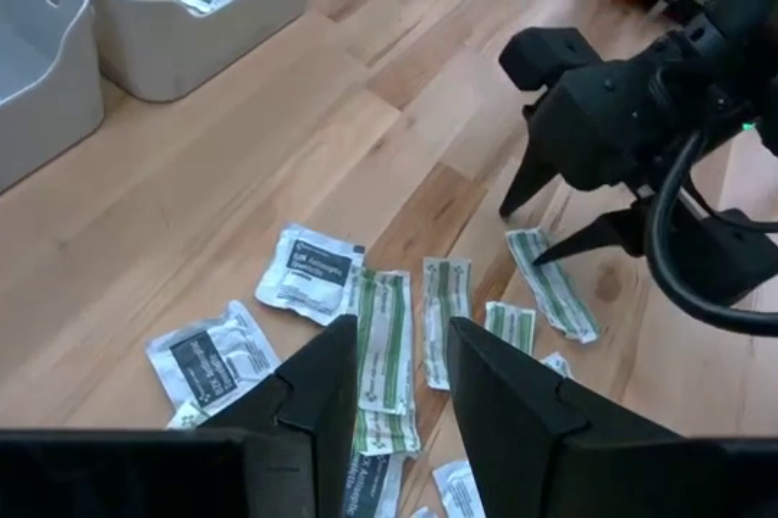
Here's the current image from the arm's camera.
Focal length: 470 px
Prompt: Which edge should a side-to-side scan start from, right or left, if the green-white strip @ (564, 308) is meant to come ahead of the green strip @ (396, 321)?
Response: right

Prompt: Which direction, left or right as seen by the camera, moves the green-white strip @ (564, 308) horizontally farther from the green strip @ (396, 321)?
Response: right

